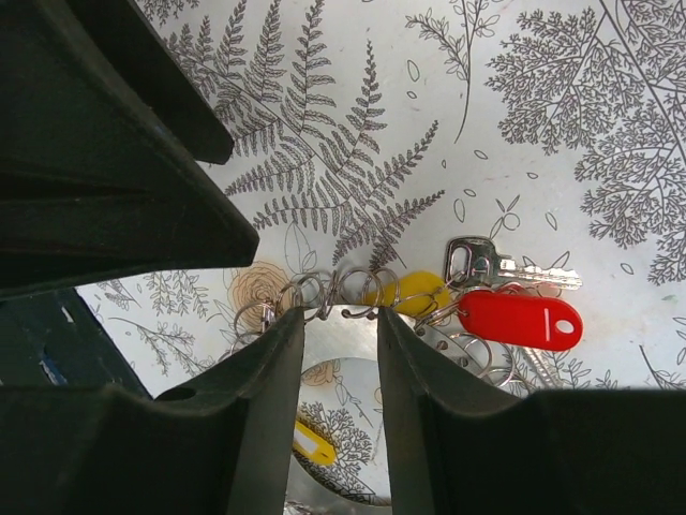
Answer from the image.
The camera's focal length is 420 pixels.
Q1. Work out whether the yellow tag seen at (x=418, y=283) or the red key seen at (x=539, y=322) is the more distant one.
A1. The yellow tag, I'd say.

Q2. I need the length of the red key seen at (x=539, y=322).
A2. I'd put the red key seen at (x=539, y=322) at 0.048 meters.

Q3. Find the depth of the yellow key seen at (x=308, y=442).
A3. That's 0.229 meters.

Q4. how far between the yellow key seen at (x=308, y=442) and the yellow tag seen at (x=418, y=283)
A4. That's roughly 0.110 meters.

